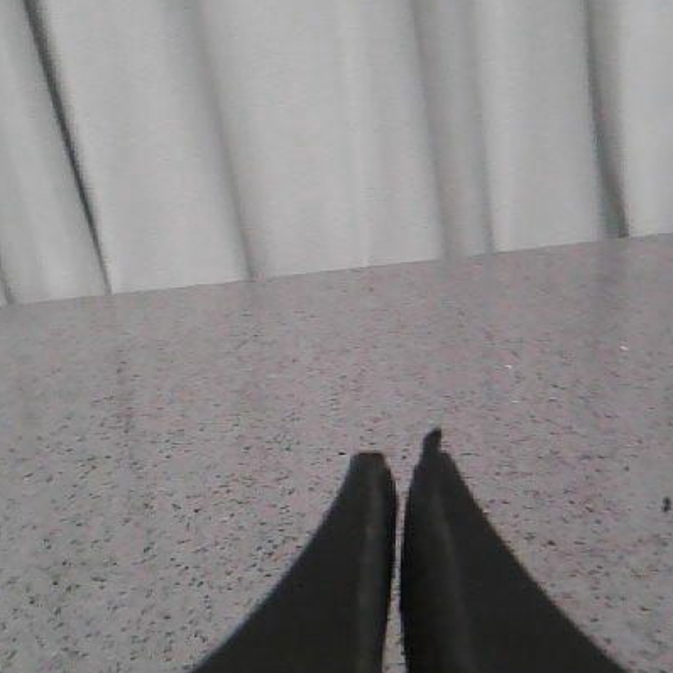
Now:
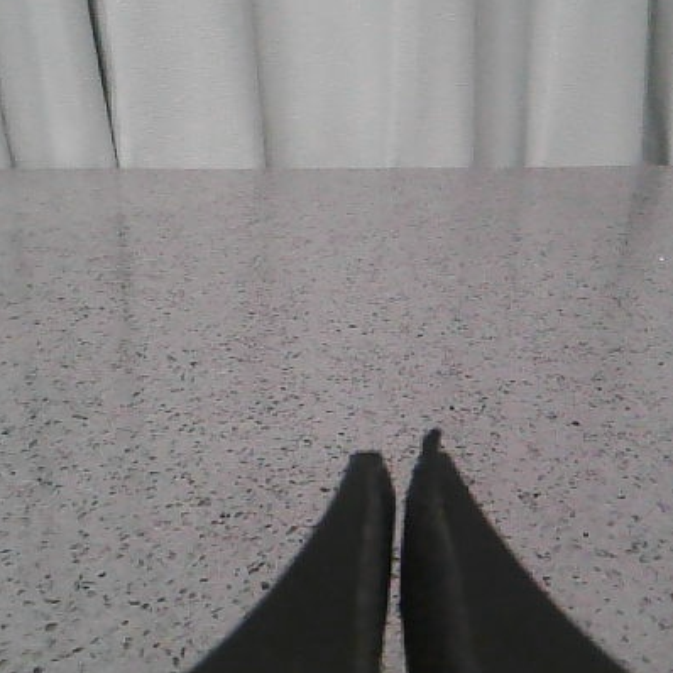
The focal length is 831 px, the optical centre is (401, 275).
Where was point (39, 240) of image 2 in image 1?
[43, 385]
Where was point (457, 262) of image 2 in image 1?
[435, 369]
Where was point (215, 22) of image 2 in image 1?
[190, 152]
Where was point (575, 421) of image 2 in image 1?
[551, 536]
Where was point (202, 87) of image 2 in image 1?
[182, 211]
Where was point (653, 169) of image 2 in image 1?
[614, 242]
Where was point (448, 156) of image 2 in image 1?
[421, 249]
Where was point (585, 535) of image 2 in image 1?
hidden
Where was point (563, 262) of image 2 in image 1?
[534, 359]
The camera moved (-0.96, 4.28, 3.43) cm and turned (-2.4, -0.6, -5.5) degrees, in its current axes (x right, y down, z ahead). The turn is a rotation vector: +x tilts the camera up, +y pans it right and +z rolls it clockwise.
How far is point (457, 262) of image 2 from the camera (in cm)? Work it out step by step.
Match in image 1: (435, 369)
Lens distortion: small
With the camera's turn undone = (435, 369) rotated by (2.4, 0.6, 5.5) degrees = (436, 337)
Parallax in y = 337 − 262 = 75 px
Pixels from centre = 337 − 275 = 62 px
Depth = (focal length × move down − pixels from centre × move ahead) / parallax = (831 × 4.28 − 62 × 3.43) / 75 = (3556.68 − 212.66) / 75 = 3344.02 / 75 = 44.6 cm
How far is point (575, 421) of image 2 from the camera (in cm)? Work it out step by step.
Match in image 1: (551, 536)
Lens distortion: small
With the camera's turn undone = (551, 536) rotated by (2.4, 0.6, 5.5) degrees = (534, 512)
Parallax in y = 512 − 421 = 91 px
Pixels from centre = 512 − 275 = 237 px
Depth = (focal length × move down − pixels from centre × move ahead) / parallax = (831 × 4.28 − 237 × 3.43) / 91 = (3556.68 − 812.91) / 91 = 2743.77 / 91 = 30.2 cm
